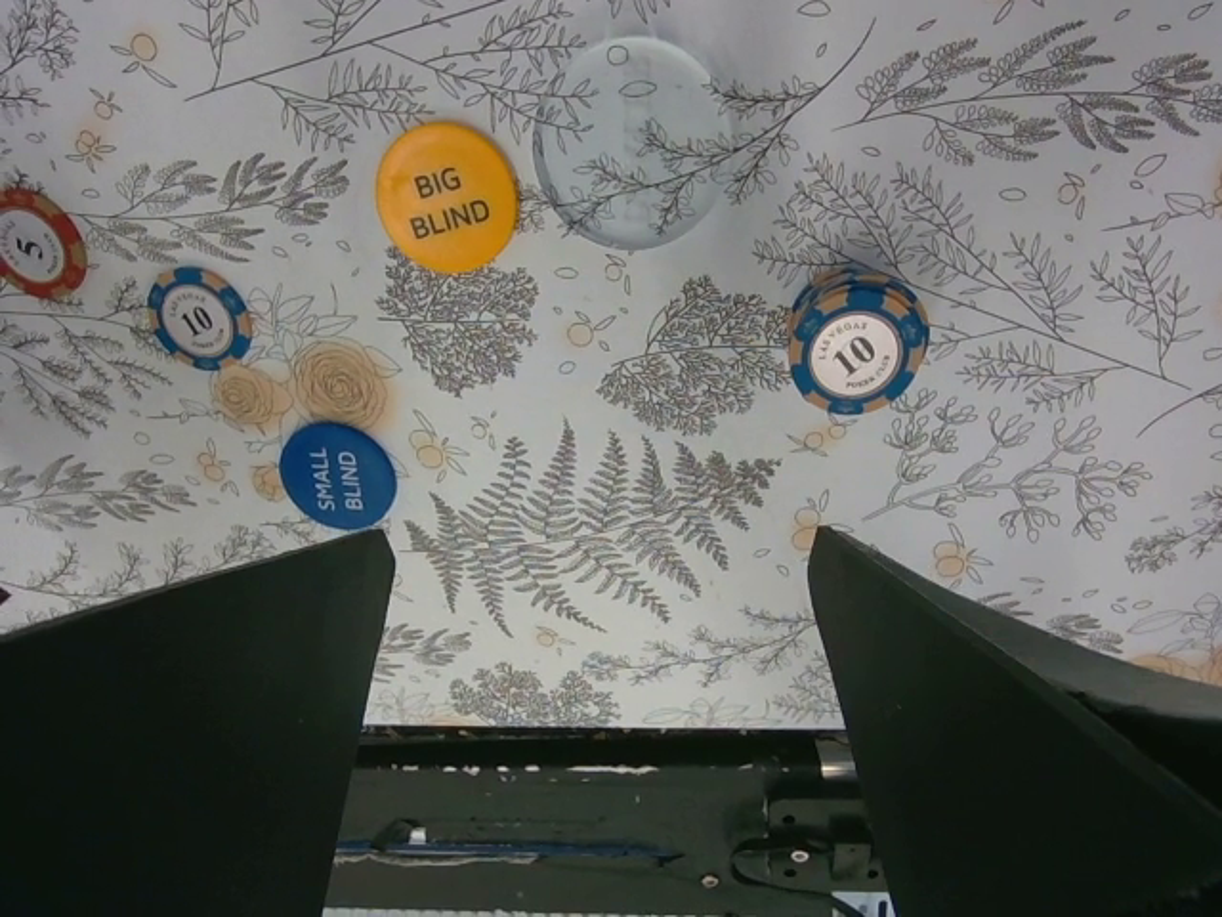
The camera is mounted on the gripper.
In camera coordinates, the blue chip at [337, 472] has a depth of 30.6 cm.
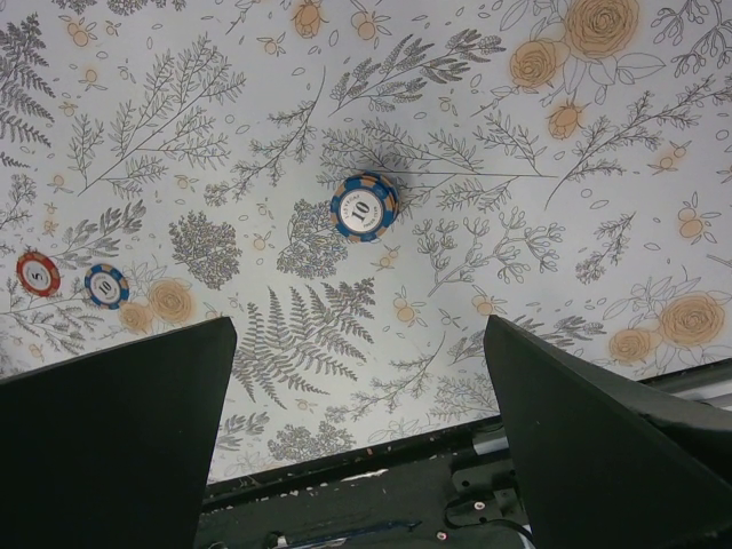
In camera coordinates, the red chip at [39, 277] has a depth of 38.2 cm.
